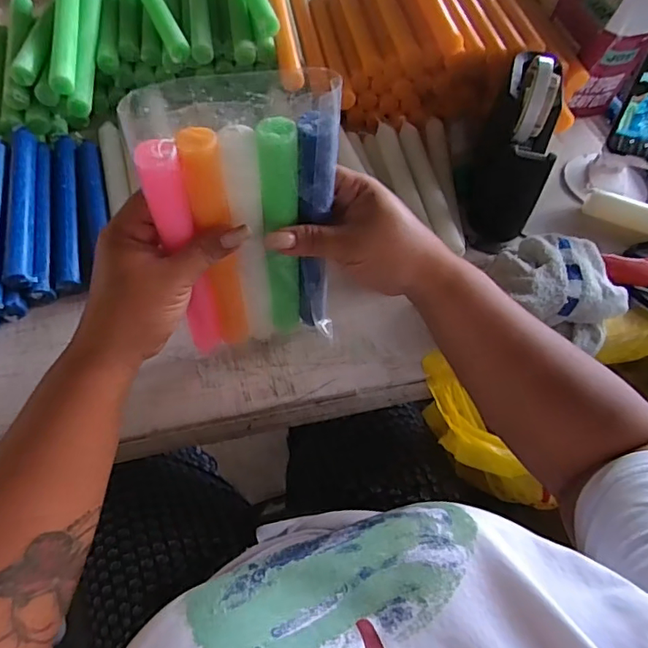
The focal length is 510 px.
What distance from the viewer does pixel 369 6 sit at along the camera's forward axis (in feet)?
2.07

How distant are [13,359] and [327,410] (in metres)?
0.27

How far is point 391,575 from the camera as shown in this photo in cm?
25.7

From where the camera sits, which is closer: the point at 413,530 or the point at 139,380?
the point at 413,530

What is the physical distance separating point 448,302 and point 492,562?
0.16 metres

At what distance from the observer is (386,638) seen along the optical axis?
230mm

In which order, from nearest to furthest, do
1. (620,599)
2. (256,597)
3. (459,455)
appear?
(620,599)
(256,597)
(459,455)

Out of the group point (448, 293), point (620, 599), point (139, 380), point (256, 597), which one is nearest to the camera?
point (620, 599)

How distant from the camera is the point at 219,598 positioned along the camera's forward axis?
26.2 cm

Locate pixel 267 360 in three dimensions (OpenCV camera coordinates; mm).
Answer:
(-51, 33, 448)

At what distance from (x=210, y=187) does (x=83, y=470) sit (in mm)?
183

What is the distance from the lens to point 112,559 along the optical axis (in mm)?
490

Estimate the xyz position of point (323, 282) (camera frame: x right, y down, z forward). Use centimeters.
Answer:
(-0.1, -3.3, 40.6)

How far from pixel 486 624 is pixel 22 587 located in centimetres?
24.1

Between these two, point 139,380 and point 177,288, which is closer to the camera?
point 177,288

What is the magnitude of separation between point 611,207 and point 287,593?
1.738 ft

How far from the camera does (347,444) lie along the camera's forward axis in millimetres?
569

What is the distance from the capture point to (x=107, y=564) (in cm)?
48.6

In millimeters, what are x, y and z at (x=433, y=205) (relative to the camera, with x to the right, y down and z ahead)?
(109, -118, 508)

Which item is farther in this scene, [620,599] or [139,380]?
[139,380]

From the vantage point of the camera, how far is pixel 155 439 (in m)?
0.41

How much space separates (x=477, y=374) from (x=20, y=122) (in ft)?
1.72

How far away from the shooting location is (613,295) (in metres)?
0.47
